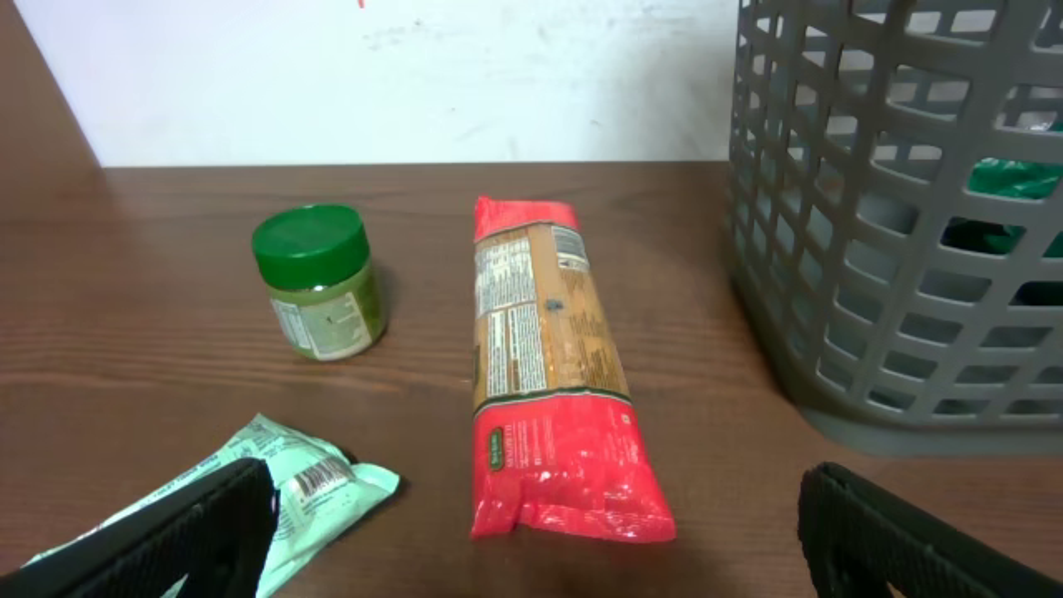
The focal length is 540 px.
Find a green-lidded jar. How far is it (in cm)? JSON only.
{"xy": [308, 243], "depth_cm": 31.6}
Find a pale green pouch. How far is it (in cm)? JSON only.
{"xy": [329, 489], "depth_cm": 24.0}
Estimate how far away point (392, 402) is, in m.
0.324
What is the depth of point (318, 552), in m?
0.250
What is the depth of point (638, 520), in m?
0.243
